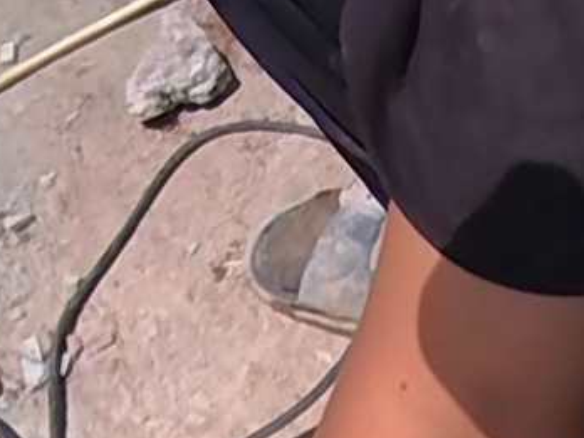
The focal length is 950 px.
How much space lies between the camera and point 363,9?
237mm

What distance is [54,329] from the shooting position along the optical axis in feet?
2.026

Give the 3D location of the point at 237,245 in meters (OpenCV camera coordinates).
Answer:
(-0.038, 0.019, 0.664)

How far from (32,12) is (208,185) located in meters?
0.247

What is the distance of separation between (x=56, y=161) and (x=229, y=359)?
0.216 m

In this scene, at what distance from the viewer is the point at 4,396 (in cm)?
59.0

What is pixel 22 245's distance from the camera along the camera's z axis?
0.663 m

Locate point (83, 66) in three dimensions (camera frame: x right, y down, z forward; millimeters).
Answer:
(-168, -121, 775)

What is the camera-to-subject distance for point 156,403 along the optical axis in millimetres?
588

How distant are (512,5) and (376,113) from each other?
0.152 ft

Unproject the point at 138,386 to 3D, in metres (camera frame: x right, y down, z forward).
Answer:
(-0.098, 0.107, 0.597)

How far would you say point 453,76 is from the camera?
0.211 meters

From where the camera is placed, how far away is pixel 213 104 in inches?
29.33

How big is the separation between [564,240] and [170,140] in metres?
0.548

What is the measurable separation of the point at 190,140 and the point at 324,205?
0.152 metres

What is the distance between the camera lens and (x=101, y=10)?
816 mm

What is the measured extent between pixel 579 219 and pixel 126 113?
576 millimetres

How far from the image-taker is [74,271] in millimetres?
647
